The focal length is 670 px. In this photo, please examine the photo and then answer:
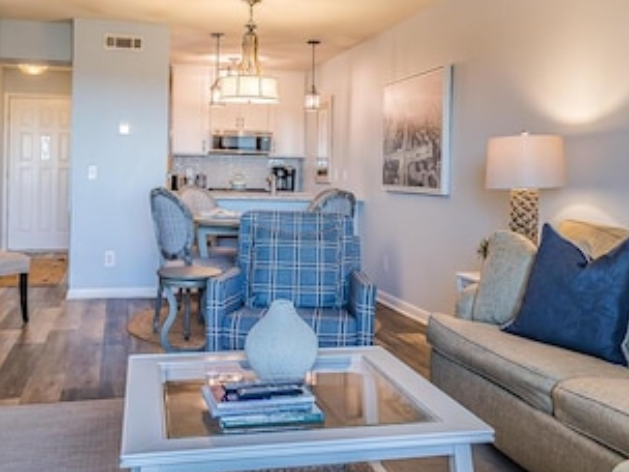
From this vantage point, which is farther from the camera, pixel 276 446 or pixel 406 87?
pixel 406 87

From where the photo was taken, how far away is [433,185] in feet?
16.0

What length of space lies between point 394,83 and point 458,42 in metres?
1.07

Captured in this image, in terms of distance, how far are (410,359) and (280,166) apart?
15.5 ft

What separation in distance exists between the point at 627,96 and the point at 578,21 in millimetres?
537

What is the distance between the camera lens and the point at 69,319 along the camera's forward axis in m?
4.98

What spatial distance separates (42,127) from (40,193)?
32.9 inches

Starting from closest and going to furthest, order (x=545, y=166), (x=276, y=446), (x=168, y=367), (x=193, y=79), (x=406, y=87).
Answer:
(x=276, y=446) < (x=168, y=367) < (x=545, y=166) < (x=406, y=87) < (x=193, y=79)

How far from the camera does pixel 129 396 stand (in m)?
2.00

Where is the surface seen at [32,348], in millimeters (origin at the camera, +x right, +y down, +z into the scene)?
(-1756, 689, 4184)

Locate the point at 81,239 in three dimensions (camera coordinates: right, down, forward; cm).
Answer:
(-202, 2, 575)

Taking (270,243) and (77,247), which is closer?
(270,243)

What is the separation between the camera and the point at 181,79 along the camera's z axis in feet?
25.6

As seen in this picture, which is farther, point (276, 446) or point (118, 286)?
point (118, 286)

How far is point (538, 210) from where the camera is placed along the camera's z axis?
3.68 metres

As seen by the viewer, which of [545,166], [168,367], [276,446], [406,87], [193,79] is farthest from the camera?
[193,79]

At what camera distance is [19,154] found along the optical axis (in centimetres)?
819

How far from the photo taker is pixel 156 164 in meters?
5.85

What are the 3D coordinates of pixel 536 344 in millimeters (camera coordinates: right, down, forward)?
(868, 416, 2689)

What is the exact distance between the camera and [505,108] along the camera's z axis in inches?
159

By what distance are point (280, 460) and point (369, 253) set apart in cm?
483

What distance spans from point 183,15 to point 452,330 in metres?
3.65

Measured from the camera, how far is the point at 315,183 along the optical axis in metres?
8.10
